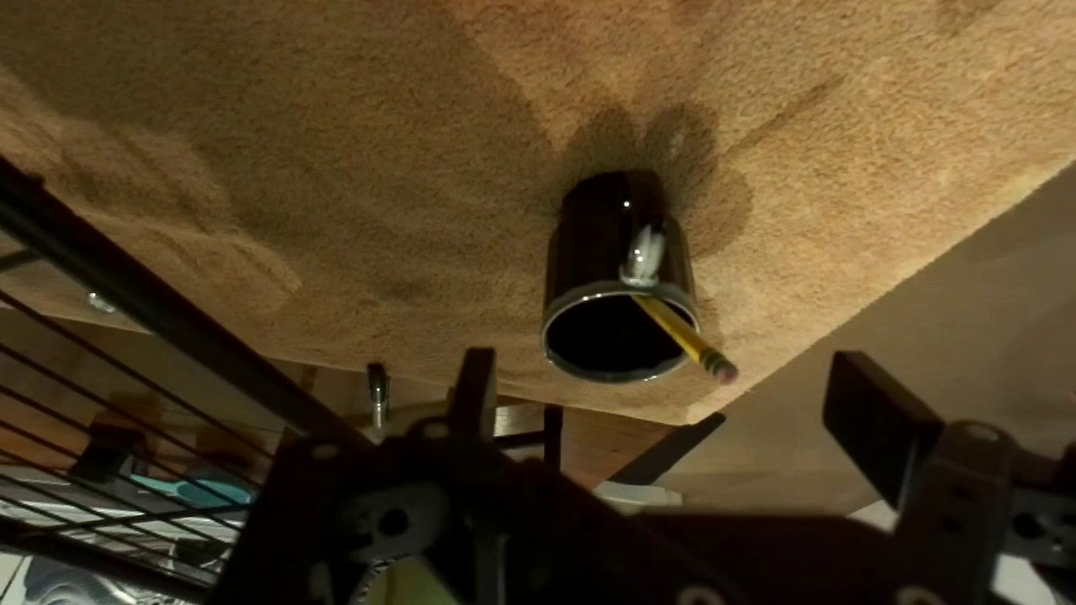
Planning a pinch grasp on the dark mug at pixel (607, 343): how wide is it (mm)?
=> I'd estimate 65 mm.
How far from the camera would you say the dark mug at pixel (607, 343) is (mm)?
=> Looks like 311 mm.
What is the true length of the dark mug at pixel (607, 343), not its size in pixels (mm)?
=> Somewhere around 105 mm.
